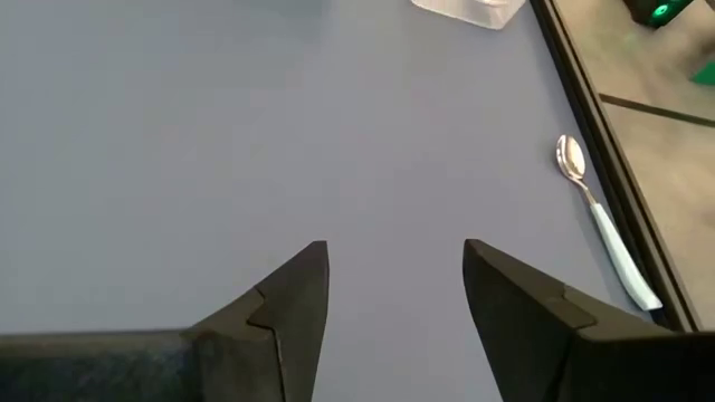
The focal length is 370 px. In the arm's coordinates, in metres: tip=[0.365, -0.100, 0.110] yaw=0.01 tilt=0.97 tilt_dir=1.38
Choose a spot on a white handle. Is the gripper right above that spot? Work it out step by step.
White handle: pixel (637, 286)
Going straight down, the gripper lands at: (316, 344)
Offset right in the picture ≈ 0.238 m
Offset up in the picture ≈ 0.051 m
Picture right, in the arm's axes = (cos(yaw), sin(yaw)) = (cos(0.01), sin(0.01)) = (1.000, 0.010)
Picture up, in the arm's axes = (-sin(yaw), cos(yaw)) = (-0.010, 1.000)
Move = offset right · picture right + offset up · picture up = 0.238 · (1.000, 0.010) + 0.051 · (-0.010, 1.000) = (0.237, 0.053) m
Goal = tip + move = (0.365, -0.100) + (0.237, 0.053) = (0.602, -0.047) m
Length of the move = √(0.237² + 0.053²) = 0.243 m
Lined up (within 0.02 m)? 0.243 ≥ 0.02, so no
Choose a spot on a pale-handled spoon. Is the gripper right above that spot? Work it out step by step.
Pale-handled spoon: pixel (570, 154)
Going straight down, the gripper lands at: (316, 344)
Offset right in the picture ≈ 0.218 m
Offset up in the picture ≈ 0.171 m
Picture right, in the arm's axes = (cos(yaw), sin(yaw)) = (cos(0.01), sin(0.01)) = (1.000, 0.010)
Picture up, in the arm's axes = (-sin(yaw), cos(yaw)) = (-0.010, 1.000)
Move = offset right · picture right + offset up · picture up = 0.218 · (1.000, 0.010) + 0.171 · (-0.010, 1.000) = (0.216, 0.173) m
Goal = tip + move = (0.365, -0.100) + (0.216, 0.173) = (0.581, 0.073) m
Length of the move = √(0.216² + 0.173²) = 0.277 m
Lined up (within 0.02 m)? 0.277 ≥ 0.02, so no
